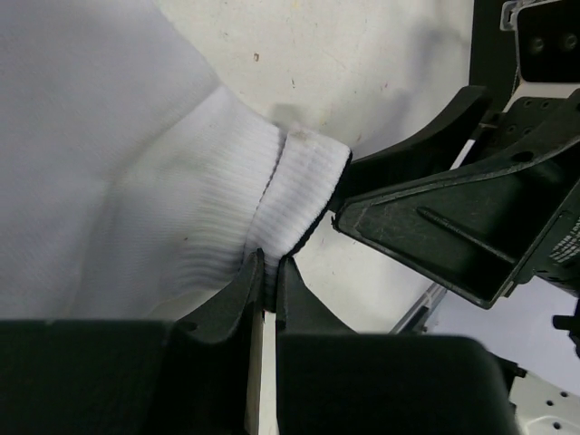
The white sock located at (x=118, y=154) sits 9.7 centimetres from the camera.
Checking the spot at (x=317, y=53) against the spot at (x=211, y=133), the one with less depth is the spot at (x=211, y=133).
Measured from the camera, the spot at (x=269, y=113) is 14.8 centimetres away.
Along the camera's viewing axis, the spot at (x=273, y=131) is 14.3 centimetres out.
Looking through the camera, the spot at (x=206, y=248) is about 13.2 centimetres away.
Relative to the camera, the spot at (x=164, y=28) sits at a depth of 10.1 centimetres.
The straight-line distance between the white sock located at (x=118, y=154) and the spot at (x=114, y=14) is 3.5 centimetres.
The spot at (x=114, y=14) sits 9.0 centimetres from the camera.
